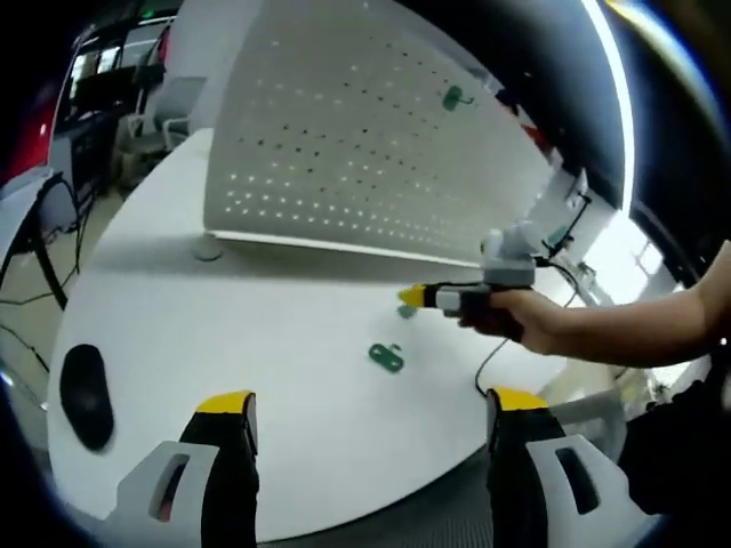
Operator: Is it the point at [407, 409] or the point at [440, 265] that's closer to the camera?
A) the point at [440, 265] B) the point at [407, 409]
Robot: B)
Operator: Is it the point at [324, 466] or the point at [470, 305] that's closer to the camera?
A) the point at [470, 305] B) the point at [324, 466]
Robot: B)
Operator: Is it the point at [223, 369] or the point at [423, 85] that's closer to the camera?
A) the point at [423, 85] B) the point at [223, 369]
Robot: B)
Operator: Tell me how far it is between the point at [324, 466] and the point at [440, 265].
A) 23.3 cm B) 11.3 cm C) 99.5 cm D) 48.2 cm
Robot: D)
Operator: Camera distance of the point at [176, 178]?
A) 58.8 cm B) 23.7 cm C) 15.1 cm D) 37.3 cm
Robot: D)
